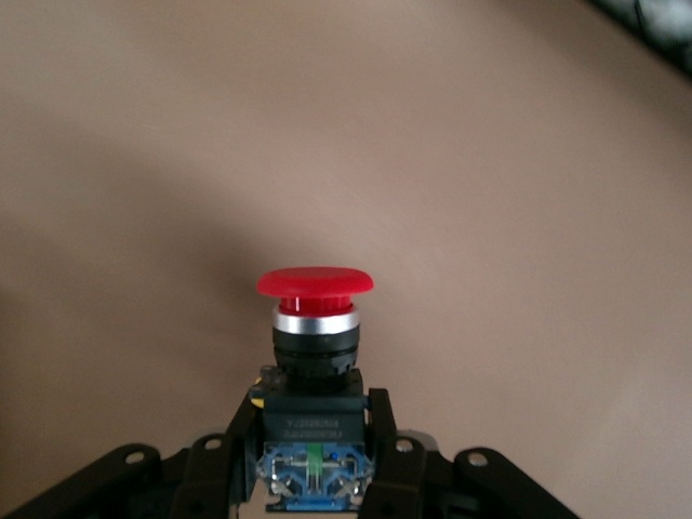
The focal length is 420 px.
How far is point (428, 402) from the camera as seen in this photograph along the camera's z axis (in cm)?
34.1

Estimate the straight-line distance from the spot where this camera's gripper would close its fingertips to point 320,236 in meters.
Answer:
0.180

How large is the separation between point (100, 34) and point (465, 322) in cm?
35.3

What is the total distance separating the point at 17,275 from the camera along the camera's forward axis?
0.309 metres

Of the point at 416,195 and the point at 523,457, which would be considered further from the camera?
the point at 523,457

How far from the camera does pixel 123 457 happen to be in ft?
0.357

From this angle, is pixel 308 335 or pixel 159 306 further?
pixel 159 306

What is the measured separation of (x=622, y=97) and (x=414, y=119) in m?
0.172

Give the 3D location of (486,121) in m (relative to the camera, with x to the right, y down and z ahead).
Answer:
(0.108, -0.110, 0.328)

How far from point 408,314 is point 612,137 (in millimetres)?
220

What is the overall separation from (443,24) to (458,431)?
32.6 cm

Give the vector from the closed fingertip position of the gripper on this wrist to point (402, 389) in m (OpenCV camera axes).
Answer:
(0.055, 0.045, 0.175)

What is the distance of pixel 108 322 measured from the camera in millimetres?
317

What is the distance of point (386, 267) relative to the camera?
0.331 m

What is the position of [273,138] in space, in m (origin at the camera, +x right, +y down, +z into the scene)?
(-0.058, -0.093, 0.317)

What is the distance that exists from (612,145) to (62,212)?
1.421 feet

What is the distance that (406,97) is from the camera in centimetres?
32.3

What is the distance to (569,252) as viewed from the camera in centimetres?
34.1

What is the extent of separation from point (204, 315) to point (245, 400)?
0.192 m

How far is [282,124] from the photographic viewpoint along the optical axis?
12.49 inches

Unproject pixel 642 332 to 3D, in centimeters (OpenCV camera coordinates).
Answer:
(24.9, 6.0, 35.1)

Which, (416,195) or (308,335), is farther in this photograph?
(416,195)

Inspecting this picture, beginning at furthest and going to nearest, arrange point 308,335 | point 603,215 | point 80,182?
point 603,215
point 80,182
point 308,335

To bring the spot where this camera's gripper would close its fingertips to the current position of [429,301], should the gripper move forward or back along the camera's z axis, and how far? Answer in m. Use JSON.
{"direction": "forward", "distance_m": 0.171}

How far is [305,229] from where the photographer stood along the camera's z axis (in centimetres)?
32.4

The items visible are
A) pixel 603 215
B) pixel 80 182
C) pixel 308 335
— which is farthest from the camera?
pixel 603 215

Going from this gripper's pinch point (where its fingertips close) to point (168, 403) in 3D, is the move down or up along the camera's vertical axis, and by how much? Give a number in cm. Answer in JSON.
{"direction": "down", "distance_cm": 5.2}
